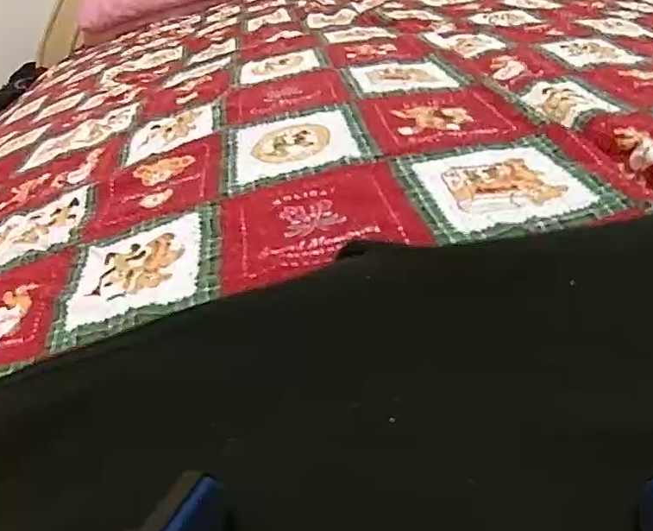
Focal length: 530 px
Depth reading at the surface at [355, 27]?
It's 63.5 centimeters away.
Distance of the bed @ [306, 152] from the lens?
I'd estimate 31.6 centimeters.
If I drew a straight line from the bed @ [306, 152] to the surface at [355, 27], how long would it be?
approx 40.2 centimeters
Which is farther from the spot the photo was taken from, the surface at [482, 283] or the black pants @ [444, 393]?
Farther: the surface at [482, 283]
how far between the black pants @ [444, 393] and the surface at [153, 151]
31.9 centimeters or so.
What's the camera's distance to the surface at [423, 516]?
It's roughly 11.0 centimeters from the lens.
depth of the surface at [374, 530]
I'd estimate 11.0 centimeters.
